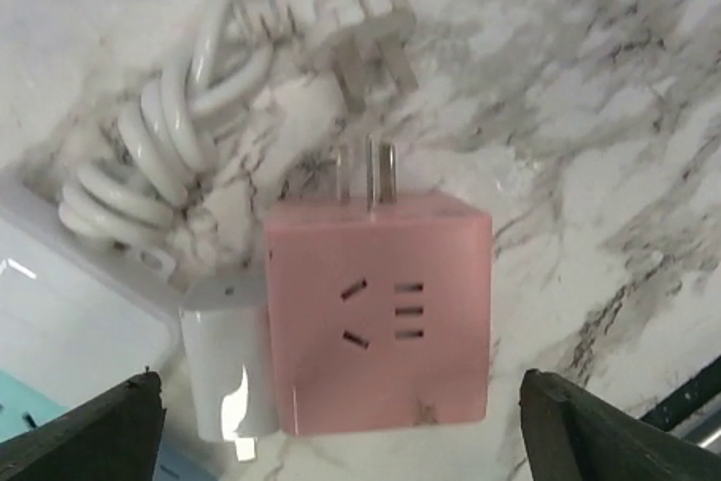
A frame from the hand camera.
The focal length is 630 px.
Which direction, right or left, must x grow across the image so that the pink cube plug at (377, 313) gets a smaller x than the white power strip at (0, 319)? Answer in JSON. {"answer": "left"}
If the white power strip at (0, 319) were moved to the other side of the pink cube plug at (377, 313), which way would it travel in the picture, right or left? Answer in JSON. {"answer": "right"}
